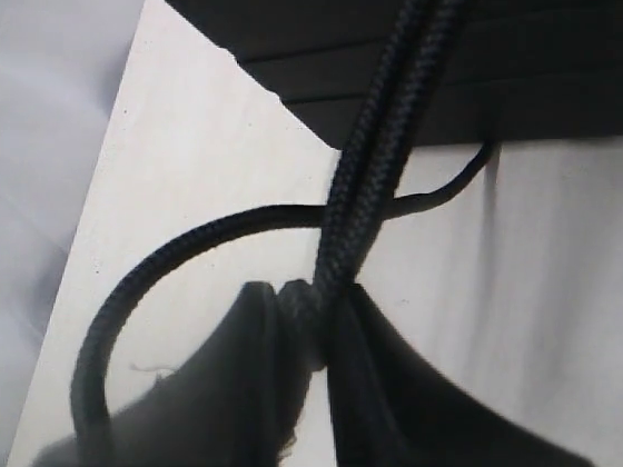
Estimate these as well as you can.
Tell me the distance between the point at <155, 438> and the point at <539, 450>. Report lengths in centimeters. Digits only.

4.1

If I'm looking through this camera, how far away is the point at <260, 341>? Report lengths in centimeters. Digits only.

8.9

For this image, determine the depth of the point at <245, 68>. Report lengths in centimeters. Digits only.

25.0

